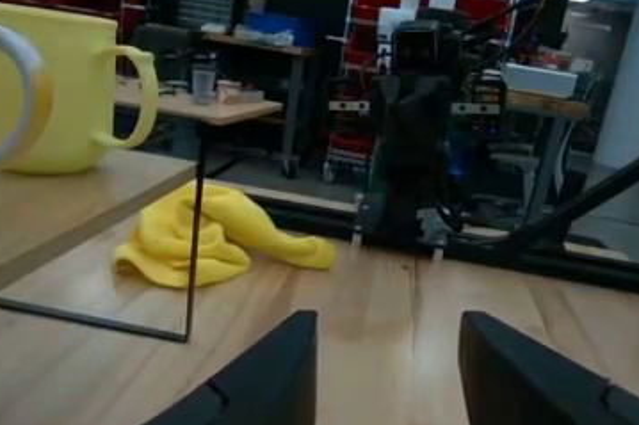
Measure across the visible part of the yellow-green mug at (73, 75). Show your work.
True size ≈ 8.6 cm
Opposite edges: (65, 13), (85, 167)
Size in the image = √((85 − 65)² + (167 − 13)²) = 155 px
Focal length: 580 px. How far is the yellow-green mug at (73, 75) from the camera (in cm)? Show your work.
Distance from the camera = focal length × true size ÷ size in the image = 580 × 8.6 ÷ 155 = 32.2 cm
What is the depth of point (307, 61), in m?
3.63
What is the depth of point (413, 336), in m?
0.54
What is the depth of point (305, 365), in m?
0.08
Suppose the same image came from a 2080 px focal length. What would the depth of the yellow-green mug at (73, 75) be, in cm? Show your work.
Distance from the camera = focal length × true size ÷ size in the image = 2080 × 8.6 ÷ 155 = 115.4 cm
